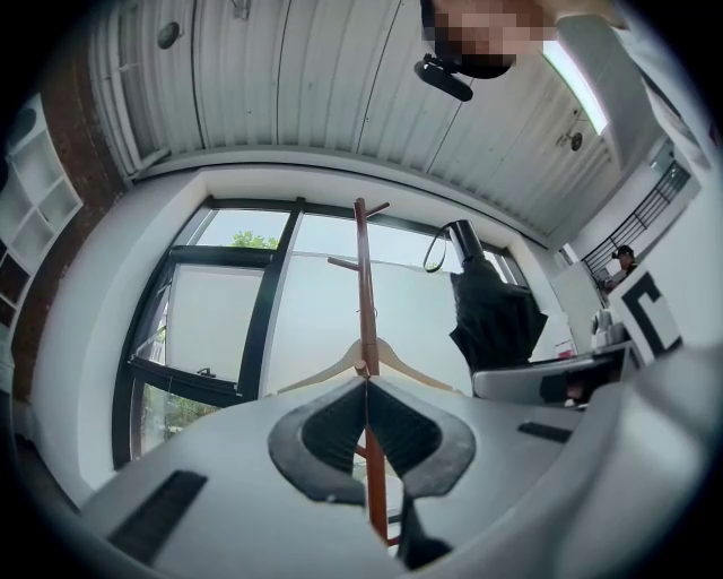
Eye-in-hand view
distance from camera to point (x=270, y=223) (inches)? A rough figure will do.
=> 52 inches
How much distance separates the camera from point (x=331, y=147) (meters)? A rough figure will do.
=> 1.24 meters
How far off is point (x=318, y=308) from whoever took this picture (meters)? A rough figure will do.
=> 1.01 meters
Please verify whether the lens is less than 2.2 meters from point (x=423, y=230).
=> yes
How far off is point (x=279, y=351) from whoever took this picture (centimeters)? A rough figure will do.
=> 83 centimeters
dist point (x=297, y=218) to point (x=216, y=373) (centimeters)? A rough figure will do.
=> 119 centimeters
